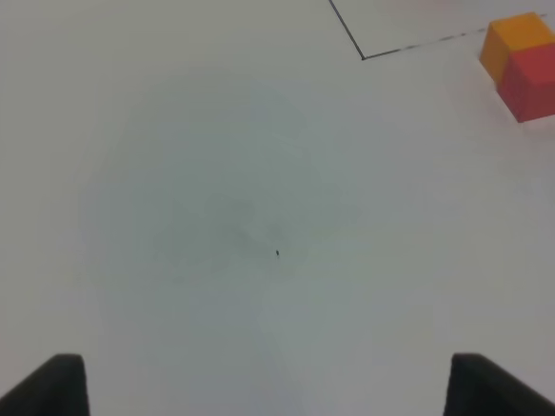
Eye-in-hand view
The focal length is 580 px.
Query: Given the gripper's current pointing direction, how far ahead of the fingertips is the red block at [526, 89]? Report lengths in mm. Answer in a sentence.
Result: The approach-axis offset between the TCP and the red block at [526, 89] is 362 millimetres.
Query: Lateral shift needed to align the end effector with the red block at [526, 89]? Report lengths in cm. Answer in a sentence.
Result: The lateral shift required before the jaws line up with the red block at [526, 89] is 21.2 centimetres to the right.
